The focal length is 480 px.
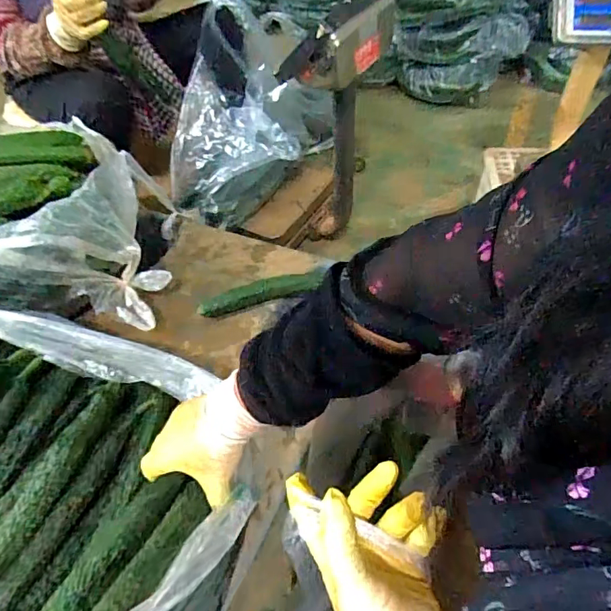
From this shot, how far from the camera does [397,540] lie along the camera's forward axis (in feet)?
1.166

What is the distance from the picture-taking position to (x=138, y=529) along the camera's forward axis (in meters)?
0.475

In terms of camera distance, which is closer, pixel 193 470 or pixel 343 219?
pixel 193 470

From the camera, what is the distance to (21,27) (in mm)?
1005

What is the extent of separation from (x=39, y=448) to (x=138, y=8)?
120.1 cm

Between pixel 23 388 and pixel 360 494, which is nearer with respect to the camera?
pixel 360 494

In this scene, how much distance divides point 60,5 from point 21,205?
406 millimetres

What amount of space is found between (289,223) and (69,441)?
73.4 centimetres

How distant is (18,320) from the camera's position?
0.570 metres

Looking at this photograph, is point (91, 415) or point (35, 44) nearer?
point (91, 415)

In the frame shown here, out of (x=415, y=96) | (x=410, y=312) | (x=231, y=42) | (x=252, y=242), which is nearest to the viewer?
(x=410, y=312)

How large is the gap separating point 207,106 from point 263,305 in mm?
572

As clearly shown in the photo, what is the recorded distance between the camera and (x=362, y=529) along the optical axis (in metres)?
0.354

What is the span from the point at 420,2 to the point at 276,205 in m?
1.012

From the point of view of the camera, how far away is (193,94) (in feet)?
3.664

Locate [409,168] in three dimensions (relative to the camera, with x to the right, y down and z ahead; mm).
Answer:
(321, -419, 1435)

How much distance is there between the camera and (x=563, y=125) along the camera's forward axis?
40.50 inches

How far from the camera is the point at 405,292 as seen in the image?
0.356 metres

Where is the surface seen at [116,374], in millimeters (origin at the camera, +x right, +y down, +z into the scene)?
(-206, 75, 550)

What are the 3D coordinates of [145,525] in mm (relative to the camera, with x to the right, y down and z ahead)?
(-151, 208, 477)

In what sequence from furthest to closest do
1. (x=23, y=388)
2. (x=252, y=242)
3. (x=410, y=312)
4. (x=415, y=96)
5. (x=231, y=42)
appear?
(x=415, y=96) > (x=231, y=42) > (x=252, y=242) > (x=23, y=388) > (x=410, y=312)

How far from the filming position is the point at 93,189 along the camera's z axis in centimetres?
74.6

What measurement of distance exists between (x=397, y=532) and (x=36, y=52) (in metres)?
1.081
